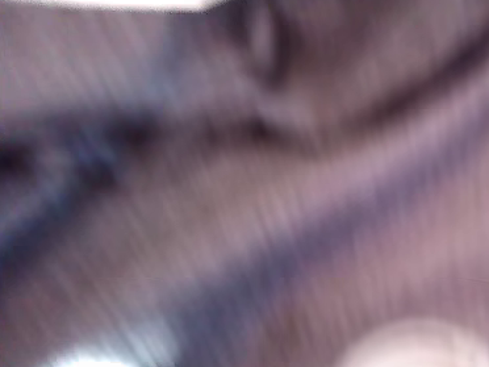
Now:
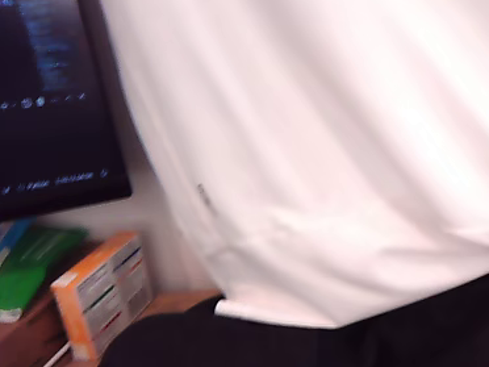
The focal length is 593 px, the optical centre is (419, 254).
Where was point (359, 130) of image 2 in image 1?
out of view
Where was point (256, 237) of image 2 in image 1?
out of view
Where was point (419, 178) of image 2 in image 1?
out of view
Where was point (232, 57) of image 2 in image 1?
out of view
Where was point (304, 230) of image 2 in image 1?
out of view
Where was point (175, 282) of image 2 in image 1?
out of view
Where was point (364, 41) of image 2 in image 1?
out of view
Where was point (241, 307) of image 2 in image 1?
out of view
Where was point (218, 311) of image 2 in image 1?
out of view
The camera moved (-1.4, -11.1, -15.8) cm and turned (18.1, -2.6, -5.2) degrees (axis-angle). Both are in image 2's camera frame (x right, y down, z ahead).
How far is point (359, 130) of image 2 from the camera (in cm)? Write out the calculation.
In image 1: out of view, so can't triangulate
Estimated depth: about 36.2 cm
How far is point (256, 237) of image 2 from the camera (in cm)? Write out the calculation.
In image 1: out of view, so can't triangulate
Estimated depth: about 39.8 cm
